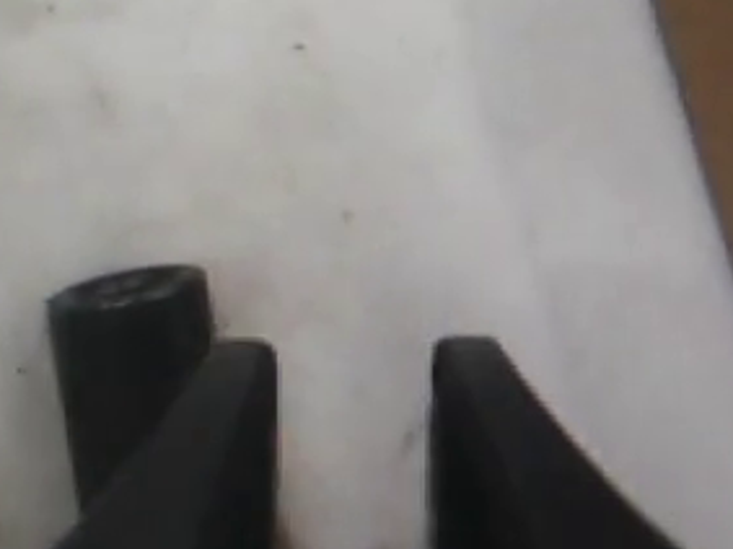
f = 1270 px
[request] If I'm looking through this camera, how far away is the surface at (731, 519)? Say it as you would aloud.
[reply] Seven inches
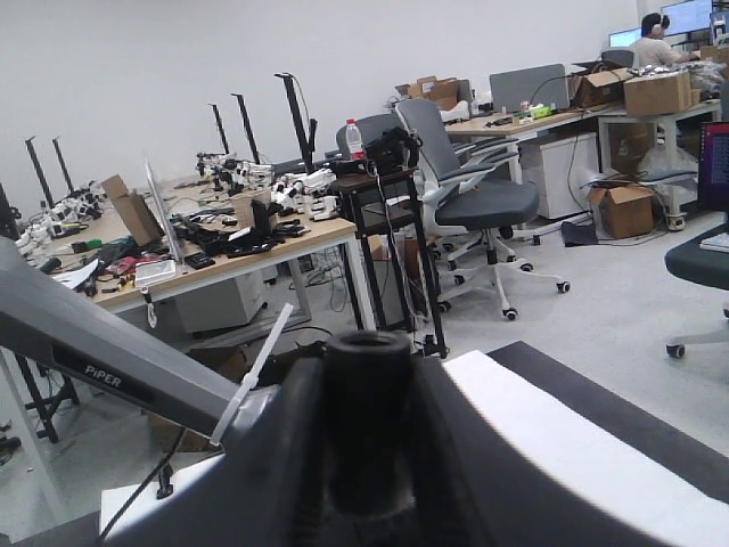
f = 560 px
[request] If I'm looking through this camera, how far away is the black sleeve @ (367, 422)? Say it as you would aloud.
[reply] Four inches
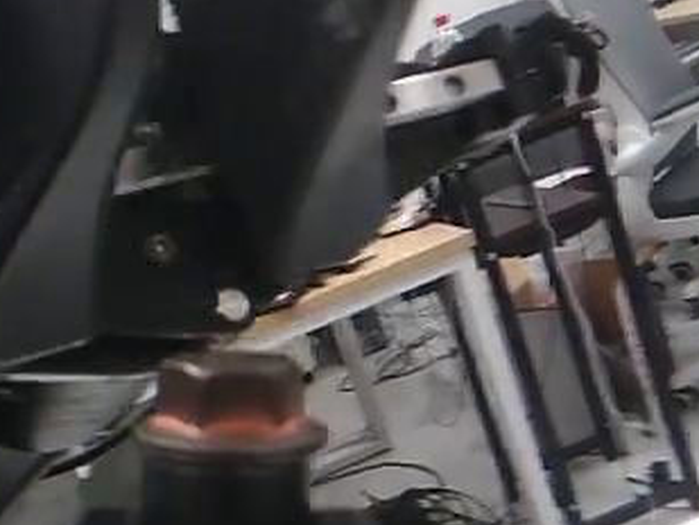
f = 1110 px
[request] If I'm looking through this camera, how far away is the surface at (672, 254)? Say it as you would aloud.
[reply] One hundred thirty-one inches
